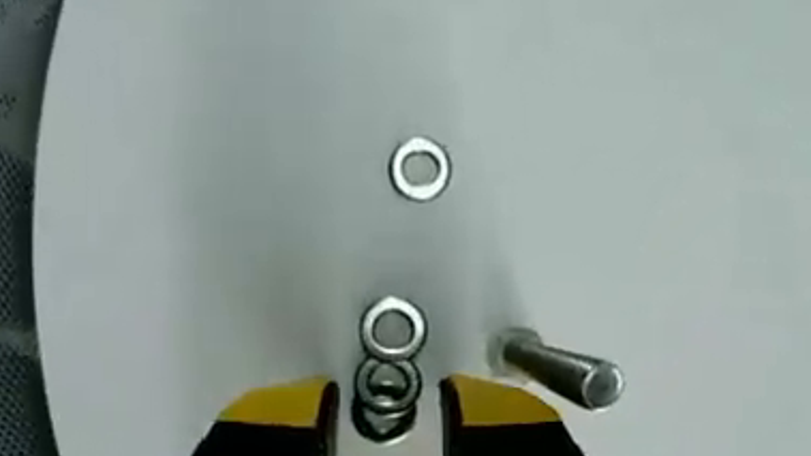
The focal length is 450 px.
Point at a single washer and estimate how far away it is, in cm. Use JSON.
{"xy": [420, 170], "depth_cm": 13.8}
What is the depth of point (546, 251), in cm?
13.0
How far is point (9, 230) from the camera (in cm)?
15.3
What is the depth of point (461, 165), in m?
0.138
